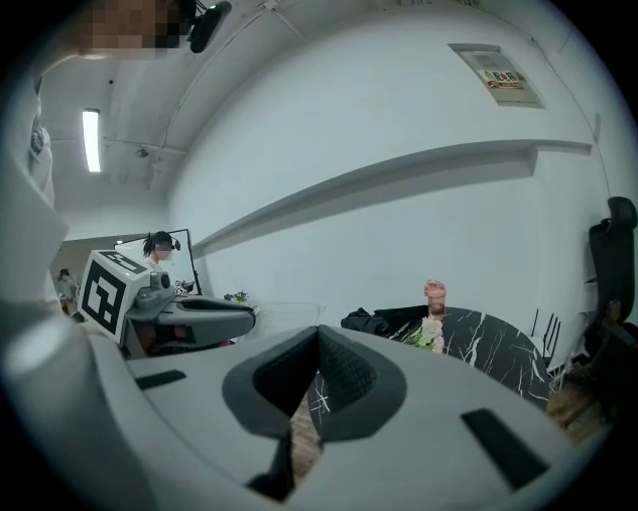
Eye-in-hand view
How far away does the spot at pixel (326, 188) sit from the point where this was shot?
About 836 mm.
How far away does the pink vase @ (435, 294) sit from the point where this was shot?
About 543 mm.
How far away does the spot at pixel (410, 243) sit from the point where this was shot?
About 709 mm.
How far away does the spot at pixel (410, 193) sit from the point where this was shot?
About 677 mm.
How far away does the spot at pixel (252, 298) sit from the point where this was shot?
About 1365 mm.
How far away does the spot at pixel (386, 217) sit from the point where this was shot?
About 751 mm.
